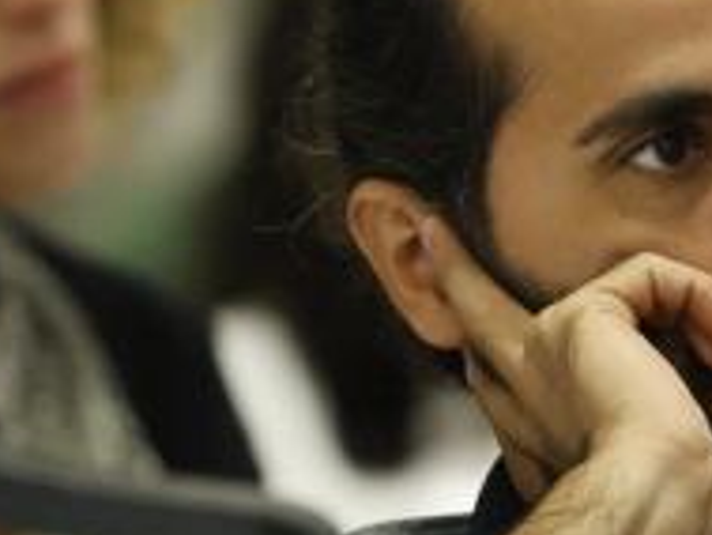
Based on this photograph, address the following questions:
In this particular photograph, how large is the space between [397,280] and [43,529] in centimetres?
59

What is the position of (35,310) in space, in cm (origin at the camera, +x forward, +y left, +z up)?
(533, 22, -3)

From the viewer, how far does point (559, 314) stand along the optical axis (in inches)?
132

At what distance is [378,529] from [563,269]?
0.21m

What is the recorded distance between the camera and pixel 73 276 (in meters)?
5.41

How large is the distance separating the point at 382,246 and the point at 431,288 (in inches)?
1.5

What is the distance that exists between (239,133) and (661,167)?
3.60 m

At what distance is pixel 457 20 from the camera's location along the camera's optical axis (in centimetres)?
348

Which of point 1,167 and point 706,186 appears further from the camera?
point 1,167

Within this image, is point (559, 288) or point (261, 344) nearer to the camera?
point (559, 288)

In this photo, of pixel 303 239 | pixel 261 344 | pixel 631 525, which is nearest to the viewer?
pixel 631 525

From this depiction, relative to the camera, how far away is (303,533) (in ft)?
13.8

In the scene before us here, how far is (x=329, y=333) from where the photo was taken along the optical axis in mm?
6506

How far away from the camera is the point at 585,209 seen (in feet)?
11.2

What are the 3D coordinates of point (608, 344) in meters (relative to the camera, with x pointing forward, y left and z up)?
(3.28, -0.10, -0.03)

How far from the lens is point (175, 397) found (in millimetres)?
5294

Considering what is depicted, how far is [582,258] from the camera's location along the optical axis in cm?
344

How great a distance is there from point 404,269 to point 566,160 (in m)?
0.23

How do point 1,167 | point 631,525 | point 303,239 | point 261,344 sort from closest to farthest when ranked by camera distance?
point 631,525 < point 303,239 < point 1,167 < point 261,344

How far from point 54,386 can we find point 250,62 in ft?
4.76

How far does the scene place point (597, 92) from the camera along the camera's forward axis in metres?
3.36

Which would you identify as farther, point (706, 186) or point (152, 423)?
point (152, 423)

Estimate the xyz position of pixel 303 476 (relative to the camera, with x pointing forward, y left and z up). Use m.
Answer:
(6.42, 0.04, -0.17)
